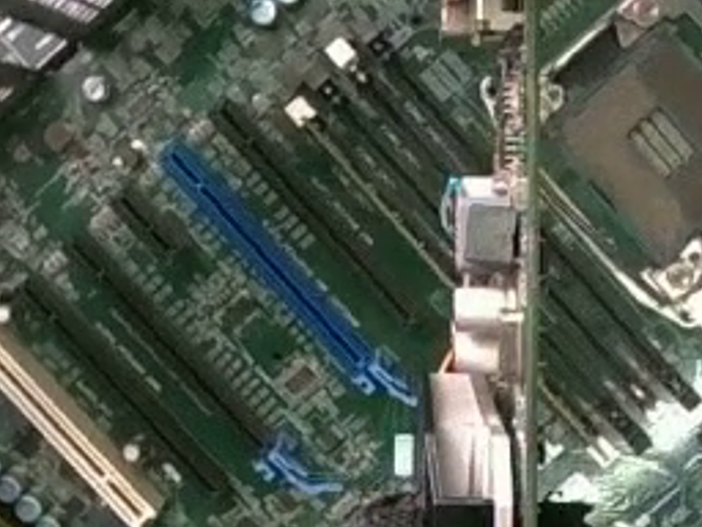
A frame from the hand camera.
i need the depth for pixel (x=305, y=292)
Give it in centimeters. -> 33.4 centimeters
At what distance from the camera does pixel (x=122, y=220) appear in centimeters? -> 33.2 centimeters
Kindly provide the distance between pixel (x=305, y=292) and pixel (x=418, y=328). Give it in centimeters. -> 3.7 centimeters
What's the z-distance of pixel (x=23, y=1) from the camera in centimeters? -> 26.9 centimeters
depth of pixel (x=541, y=146)
Give it in centimeters. -> 33.4 centimeters
How long would a straight line from pixel (x=23, y=9) to pixel (x=541, y=146) be in centimeters? -> 15.7 centimeters
In this picture, how far from the camera is pixel (x=23, y=9) in centimeters? -> 27.3 centimeters
